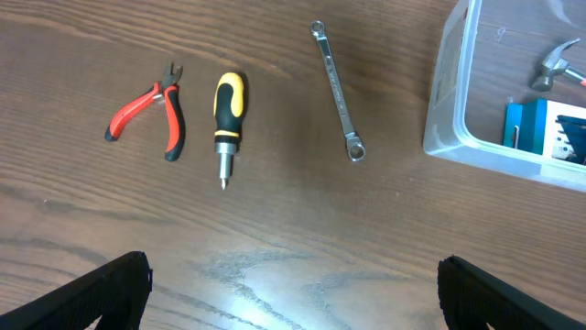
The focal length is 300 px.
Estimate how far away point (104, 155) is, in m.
0.323
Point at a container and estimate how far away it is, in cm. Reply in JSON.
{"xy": [504, 33], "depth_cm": 33.2}
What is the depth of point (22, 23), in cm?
35.0
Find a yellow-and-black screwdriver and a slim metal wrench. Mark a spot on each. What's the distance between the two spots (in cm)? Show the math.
Yellow-and-black screwdriver: at (229, 104), depth: about 30.1 cm
Slim metal wrench: at (354, 148), depth: about 31.6 cm
Gap in the image plane: about 13.7 cm
Depth gap = 31.6 - 30.1 = 1.5 cm
Straight-line distance = sqrt(gap in the image plane^2 + depth gap^2) = sqrt(13.7^2 + 1.5^2) = 13.8 cm
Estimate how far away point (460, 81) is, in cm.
22.9
